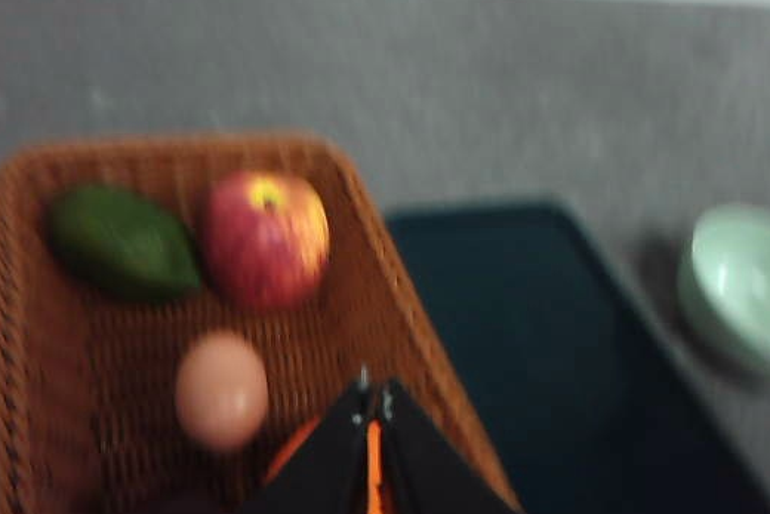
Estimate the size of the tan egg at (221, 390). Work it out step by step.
Actual size ~ 5.7 cm
Edge pixels: (221, 332), (221, 452)
Apparent size = 452 - 332 = 120 px
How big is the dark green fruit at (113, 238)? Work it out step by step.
Actual size ~ 8.5 cm
Edge pixels: (50, 207), (200, 282)
Apparent size = sqrt((200 - 50)**2 + (282 - 207)**2) = 168 px
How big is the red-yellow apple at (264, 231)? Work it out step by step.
Actual size ~ 7.6 cm
Edge pixels: (264, 172), (264, 308)
Apparent size = 308 - 172 = 136 px
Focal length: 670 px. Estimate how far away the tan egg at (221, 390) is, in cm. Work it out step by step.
Depth = focal length * actual size / apparent size = 670 * 5.7 / 120 = 31.8 cm
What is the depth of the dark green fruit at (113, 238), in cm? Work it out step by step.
Depth = focal length * actual size / apparent size = 670 * 8.5 / 168 = 33.9 cm
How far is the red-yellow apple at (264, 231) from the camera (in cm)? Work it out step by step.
Depth = focal length * actual size / apparent size = 670 * 7.6 / 136 = 37.4 cm
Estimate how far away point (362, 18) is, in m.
0.661
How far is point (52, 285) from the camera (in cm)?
34.6
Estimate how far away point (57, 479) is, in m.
0.280
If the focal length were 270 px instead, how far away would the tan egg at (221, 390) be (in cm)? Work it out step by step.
Depth = focal length * actual size / apparent size = 270 * 5.7 / 120 = 12.8 cm
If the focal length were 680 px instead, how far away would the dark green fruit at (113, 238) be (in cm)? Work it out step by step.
Depth = focal length * actual size / apparent size = 680 * 8.5 / 168 = 34.4 cm
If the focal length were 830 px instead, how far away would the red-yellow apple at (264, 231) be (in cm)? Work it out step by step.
Depth = focal length * actual size / apparent size = 830 * 7.6 / 136 = 46.4 cm
